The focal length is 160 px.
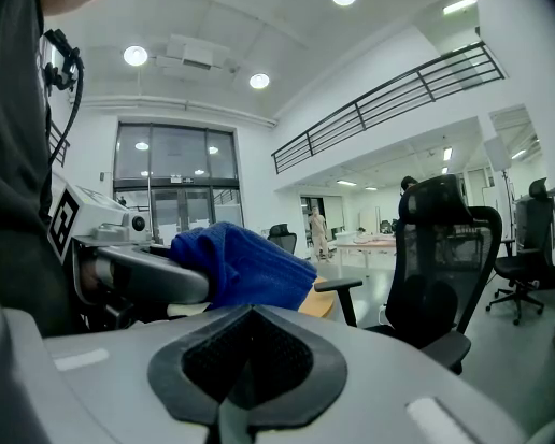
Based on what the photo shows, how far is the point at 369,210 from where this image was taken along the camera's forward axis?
6.751 m

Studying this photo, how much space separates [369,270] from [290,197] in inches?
141.53

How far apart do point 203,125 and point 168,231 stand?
3338mm

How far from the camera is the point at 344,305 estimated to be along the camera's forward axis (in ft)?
2.433

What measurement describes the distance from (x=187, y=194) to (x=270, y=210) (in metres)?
2.599

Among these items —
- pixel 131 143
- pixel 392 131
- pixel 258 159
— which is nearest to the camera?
pixel 392 131

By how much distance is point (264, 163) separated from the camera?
5.284 meters

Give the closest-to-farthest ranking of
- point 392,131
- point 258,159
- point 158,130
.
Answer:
point 392,131 → point 158,130 → point 258,159

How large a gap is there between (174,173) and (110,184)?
5.511 ft

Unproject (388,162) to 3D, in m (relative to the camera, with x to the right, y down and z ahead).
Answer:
(2.965, -1.546, 3.839)

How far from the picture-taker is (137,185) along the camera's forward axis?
3.125 m

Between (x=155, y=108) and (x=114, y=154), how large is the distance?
1.700 meters

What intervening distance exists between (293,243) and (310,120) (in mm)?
3752

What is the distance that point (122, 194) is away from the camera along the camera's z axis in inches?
114.75

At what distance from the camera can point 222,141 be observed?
475.3 centimetres

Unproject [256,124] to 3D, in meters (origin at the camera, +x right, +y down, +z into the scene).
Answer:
(-0.656, -3.427, 5.170)

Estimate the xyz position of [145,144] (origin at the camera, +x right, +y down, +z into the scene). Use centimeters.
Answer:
(-348.7, -215.8, 330.6)

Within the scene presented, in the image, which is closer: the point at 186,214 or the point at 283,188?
the point at 186,214

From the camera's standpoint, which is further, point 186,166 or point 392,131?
point 186,166

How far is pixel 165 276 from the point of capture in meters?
0.099

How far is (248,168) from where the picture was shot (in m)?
4.927

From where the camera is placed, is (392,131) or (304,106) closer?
(392,131)

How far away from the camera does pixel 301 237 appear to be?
602.1cm
